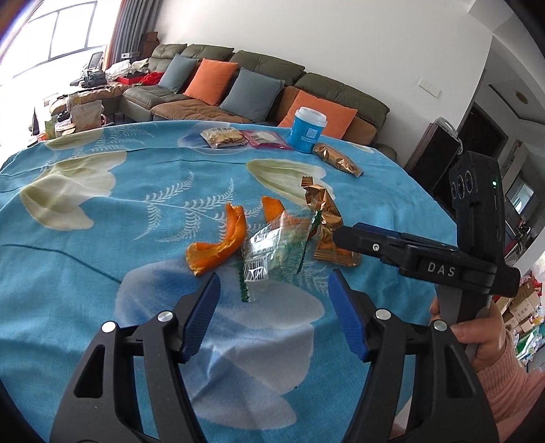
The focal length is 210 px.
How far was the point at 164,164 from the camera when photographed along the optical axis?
0.718ft

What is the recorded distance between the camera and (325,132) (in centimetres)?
114.8

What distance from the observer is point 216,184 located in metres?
0.22

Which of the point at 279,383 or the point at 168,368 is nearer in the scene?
the point at 168,368

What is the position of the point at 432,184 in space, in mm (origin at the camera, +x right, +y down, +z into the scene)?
(1149, -262, 1199)

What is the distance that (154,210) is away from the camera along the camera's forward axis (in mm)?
169

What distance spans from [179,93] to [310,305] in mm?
2107

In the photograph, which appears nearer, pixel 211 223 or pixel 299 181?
pixel 211 223

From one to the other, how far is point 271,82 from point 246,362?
1532 millimetres

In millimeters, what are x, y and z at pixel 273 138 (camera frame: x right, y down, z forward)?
(-4, -144, 351)

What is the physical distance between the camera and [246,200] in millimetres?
218

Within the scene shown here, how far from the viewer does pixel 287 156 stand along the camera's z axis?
12.92 inches

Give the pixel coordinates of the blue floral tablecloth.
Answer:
[102, 239]

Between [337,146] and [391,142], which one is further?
[391,142]

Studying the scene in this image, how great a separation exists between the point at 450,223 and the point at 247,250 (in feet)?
1.78

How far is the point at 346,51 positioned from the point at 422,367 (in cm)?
182.1

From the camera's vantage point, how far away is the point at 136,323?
3.91 inches

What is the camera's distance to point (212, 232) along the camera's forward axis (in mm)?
175
